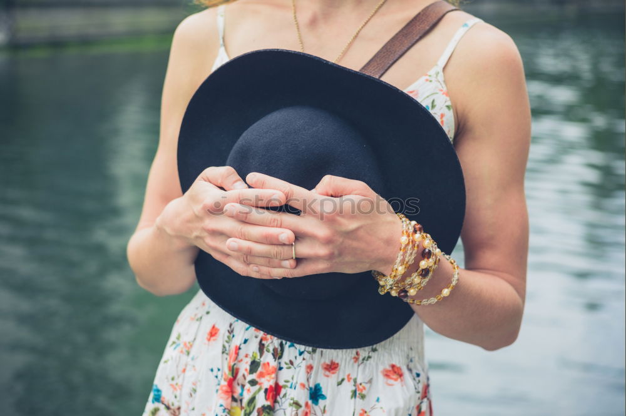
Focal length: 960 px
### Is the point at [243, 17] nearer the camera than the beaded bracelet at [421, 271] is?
nope

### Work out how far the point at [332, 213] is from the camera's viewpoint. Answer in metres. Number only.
1.012

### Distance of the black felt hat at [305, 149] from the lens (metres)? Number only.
1.056

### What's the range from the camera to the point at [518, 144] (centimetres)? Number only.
116.1

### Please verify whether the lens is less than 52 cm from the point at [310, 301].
nope

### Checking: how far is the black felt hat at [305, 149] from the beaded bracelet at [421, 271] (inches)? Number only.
7.3

